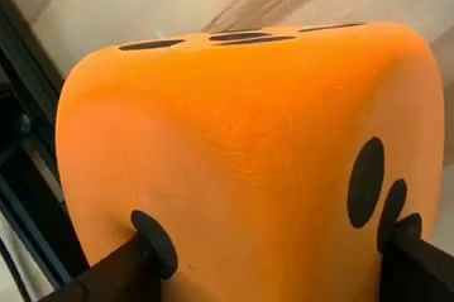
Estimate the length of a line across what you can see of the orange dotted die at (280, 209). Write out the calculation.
True span ≈ 9.7 cm
Opposite edges: (71, 218), (438, 204)
Apparent span = √((438 − 71)² + (218 − 204)²) = 367 px
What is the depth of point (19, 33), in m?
0.187
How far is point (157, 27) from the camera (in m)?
0.156
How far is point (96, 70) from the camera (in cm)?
8.6
